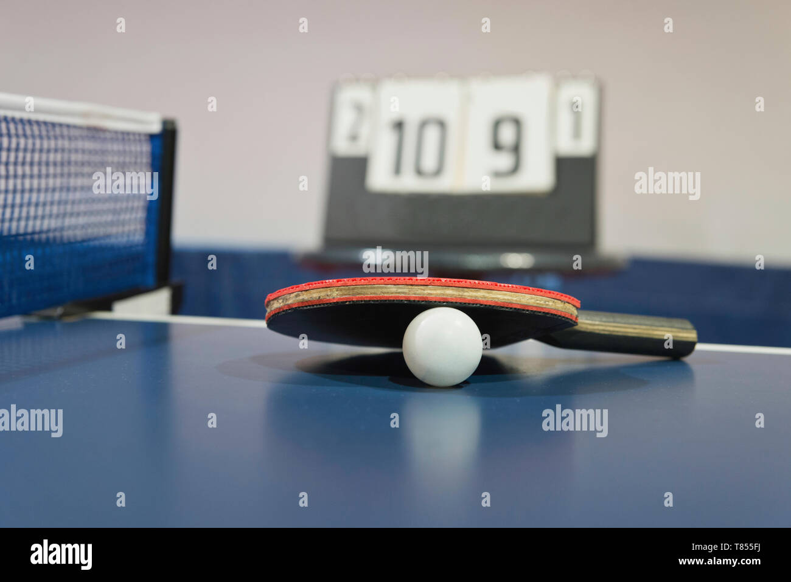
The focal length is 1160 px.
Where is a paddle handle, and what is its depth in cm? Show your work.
Pixel: (627, 335)
Endpoints: (536, 339), (696, 337)
Size in pixels = √((696 - 536)² + (339 - 337)²) = 160 px
True size ≈ 9.3 cm
Distance from the camera = focal length × true size / size in pixels = 1160 × 9.3 / 160 = 67.4 cm
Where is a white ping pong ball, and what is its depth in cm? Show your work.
Pixel: (442, 346)
Endpoints: (415, 317), (469, 376)
Size in pixels = √((469 - 415)² + (376 - 317)²) = 80 px
True size ≈ 4.0 cm
Distance from the camera = focal length × true size / size in pixels = 1160 × 4.0 / 80 = 58.0 cm
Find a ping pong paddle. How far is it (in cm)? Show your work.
Pixel: (477, 302)
Endpoints: (266, 302), (696, 334)
Size in pixels = √((696 - 266)² + (334 - 302)²) = 431 px
True size ≈ 22.4 cm
Distance from the camera = focal length × true size / size in pixels = 1160 × 22.4 / 431 = 60.3 cm
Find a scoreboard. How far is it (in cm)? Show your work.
Pixel: (463, 160)
Endpoints: (330, 170), (595, 155)
Size in pixels = √((595 - 330)² + (170 - 155)²) = 265 px
True size ≈ 36.9 cm
Distance from the camera = focal length × true size / size in pixels = 1160 × 36.9 / 265 = 161.5 cm
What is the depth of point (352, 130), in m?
1.688
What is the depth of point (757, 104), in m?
1.712
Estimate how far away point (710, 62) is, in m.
1.739
